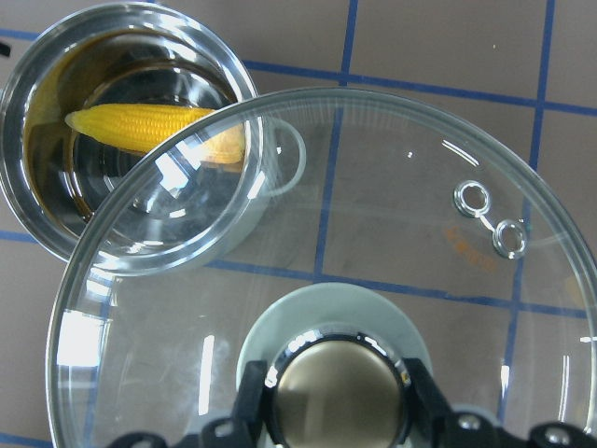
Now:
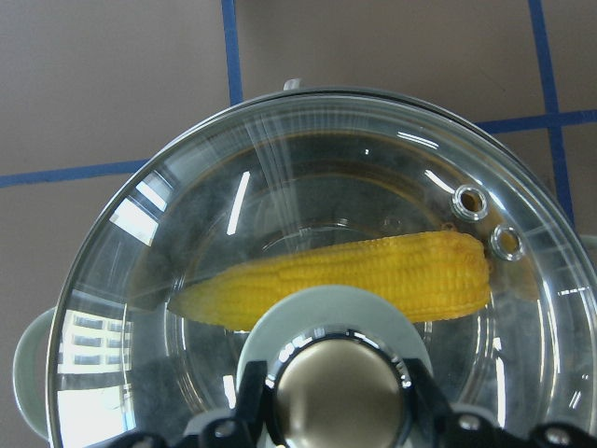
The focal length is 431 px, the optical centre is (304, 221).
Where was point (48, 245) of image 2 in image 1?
[8, 77]
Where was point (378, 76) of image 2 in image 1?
[243, 21]
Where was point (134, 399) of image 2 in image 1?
[29, 148]
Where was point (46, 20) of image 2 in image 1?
out of view
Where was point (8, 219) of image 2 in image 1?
out of view
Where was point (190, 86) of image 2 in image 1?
out of view
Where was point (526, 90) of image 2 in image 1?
[332, 54]
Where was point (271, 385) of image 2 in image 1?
moved
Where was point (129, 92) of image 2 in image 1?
out of view
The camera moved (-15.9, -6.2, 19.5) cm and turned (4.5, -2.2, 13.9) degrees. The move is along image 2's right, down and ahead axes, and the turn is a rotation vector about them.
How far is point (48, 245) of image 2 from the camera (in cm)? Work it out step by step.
In image 1: (8, 77)
Lens distortion: small
Without the rotation = (8, 77) rotated by (-4.5, 2.2, -13.9) degrees = (15, 186)
Shift in y = 186 − 245 = -59 px
Pixels from centre = 186 − 221 = -35 px
Depth = (focal length × move down − pixels from centre × move ahead) ÷ shift = (431 × (-6.2) − (-35) × 19.5) ÷ (-59) = (-2672.2 − (-682.5)) ÷ (-59) = -1989.7 ÷ (-59) = 33.7 cm
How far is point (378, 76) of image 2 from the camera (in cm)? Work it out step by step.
In image 1: (243, 21)
Lens distortion: small
Without the rotation = (243, 21) rotated by (-4.5, 2.2, -13.9) degrees = (221, 79)
Shift in x = 221 − 378 = -157 px
Pixels from centre = 221 − 304 = -83 px
Depth = (focal length × move right − pixels from centre × move ahead) ÷ shift = (431 × (-15.9) − (-83) × 19.5) ÷ (-157) = (-6852.9 − (-1618.5)) ÷ (-157) = -5234.4 ÷ (-157) = 33.3 cm
